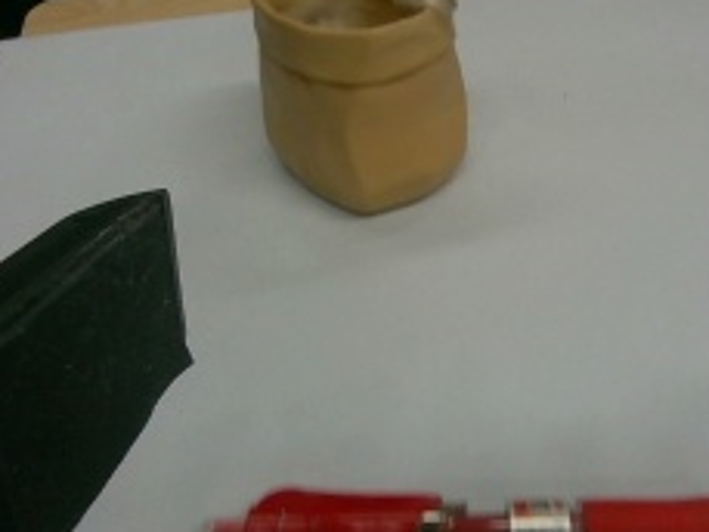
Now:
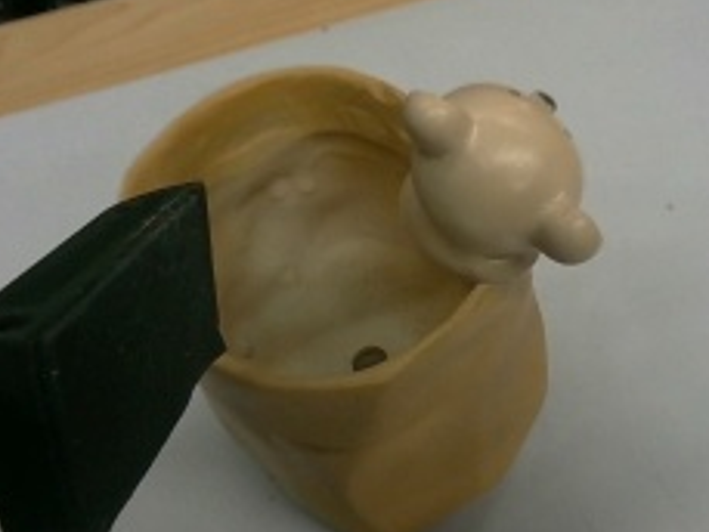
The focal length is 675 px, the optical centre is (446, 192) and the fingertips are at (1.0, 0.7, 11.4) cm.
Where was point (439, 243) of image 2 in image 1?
out of view
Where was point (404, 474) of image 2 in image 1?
[381, 129]
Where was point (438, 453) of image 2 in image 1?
[397, 119]
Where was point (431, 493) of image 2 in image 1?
[396, 167]
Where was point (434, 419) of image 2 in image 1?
[397, 86]
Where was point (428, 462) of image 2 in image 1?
[392, 124]
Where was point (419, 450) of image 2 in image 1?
[391, 112]
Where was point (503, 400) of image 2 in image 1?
[438, 113]
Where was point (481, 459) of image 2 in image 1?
[425, 153]
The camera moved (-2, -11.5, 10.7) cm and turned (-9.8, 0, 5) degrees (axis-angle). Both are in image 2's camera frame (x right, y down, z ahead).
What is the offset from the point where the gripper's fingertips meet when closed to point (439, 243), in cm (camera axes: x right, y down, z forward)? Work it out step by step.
Same point in image 1: out of view, so can't triangulate
Estimated depth ≈ 11.1 cm
Right of the camera = (x − centre x) × depth ÷ focal length = (439 − 446) × 11.1 ÷ 675 = -0.1 cm
Down from the camera = (y − centre y) × depth ÷ focal length = (243 − 192) × 11.1 ÷ 675 = 0.8 cm
From the fingertips = (right, down, depth) − fingertips = (-0.1, 0.8, 11.1) − (1.0, 0.7, 11.4) = (-1.1, 0.1, -0.3) cm
Is that point where the fingertips would close? yes
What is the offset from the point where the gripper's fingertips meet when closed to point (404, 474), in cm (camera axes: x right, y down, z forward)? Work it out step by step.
Same point in image 1: (381, 129)
Lens distortion: small
Without the rotation = (381, 129) rotated by (9.8, 0, -5) degrees = (368, 16)
Disparity in y = 16 − 474 = -458 px
Pixels from centre = 16 − 192 = -176 px
Depth = (focal length × move down − pixels from centre × move ahead) ÷ disparity = (675 × (-11.5) − (-176) × 10.7) ÷ (-458) = (-7762.5 − (-1883.2)) ÷ (-458) = -5879.3 ÷ (-458) = 12.8 cm
Right of the camera = (x − centre x) × depth ÷ focal length = (404 − 446) × 12.8 ÷ 675 = -0.8 cm
Down from the camera = (y − centre y) × depth ÷ focal length = (474 − 192) × 12.8 ÷ 675 = 5.3 cm
From the fingertips = (right, down, depth) − fingertips = (-0.8, 5.3, 12.8) − (1.0, 0.7, 11.4) = (-1.8, 4.6, 1.4) cm
Is that point where the fingertips would close? no
